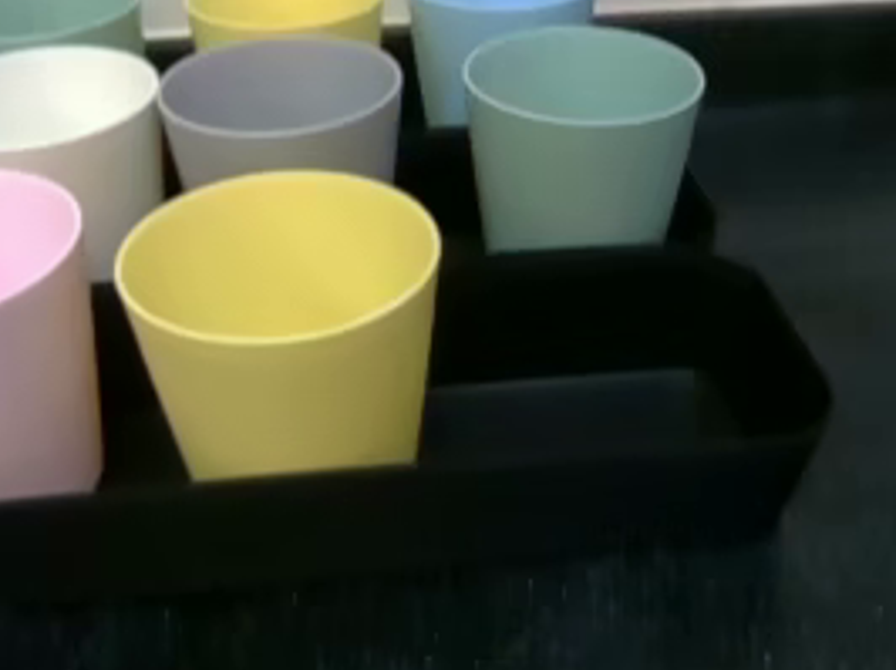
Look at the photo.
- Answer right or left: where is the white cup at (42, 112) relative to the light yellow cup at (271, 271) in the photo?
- left
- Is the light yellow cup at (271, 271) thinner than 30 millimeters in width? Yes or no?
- no
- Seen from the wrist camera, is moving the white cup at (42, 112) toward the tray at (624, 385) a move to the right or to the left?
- right
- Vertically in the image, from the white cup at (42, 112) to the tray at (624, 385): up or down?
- down
